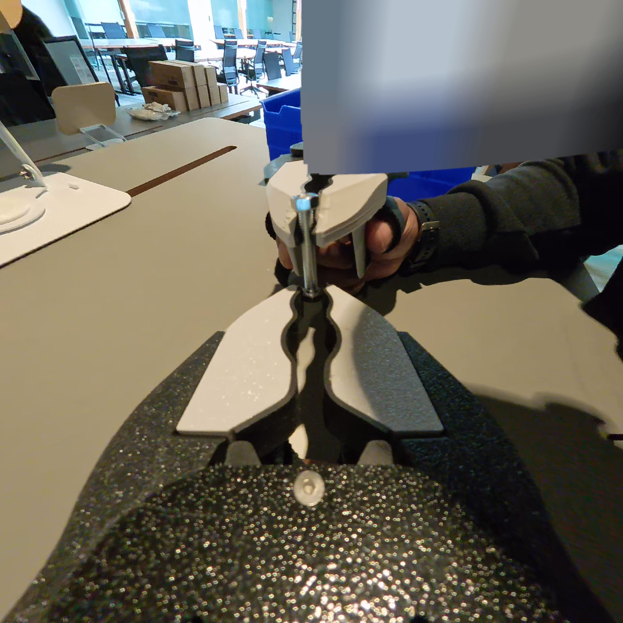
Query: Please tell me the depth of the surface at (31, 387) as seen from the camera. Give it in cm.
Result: 17.2 cm
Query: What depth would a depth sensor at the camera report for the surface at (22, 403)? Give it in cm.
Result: 16.5 cm
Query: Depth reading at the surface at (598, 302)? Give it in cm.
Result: 28.4 cm
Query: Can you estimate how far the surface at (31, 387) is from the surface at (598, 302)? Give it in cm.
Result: 51.3 cm
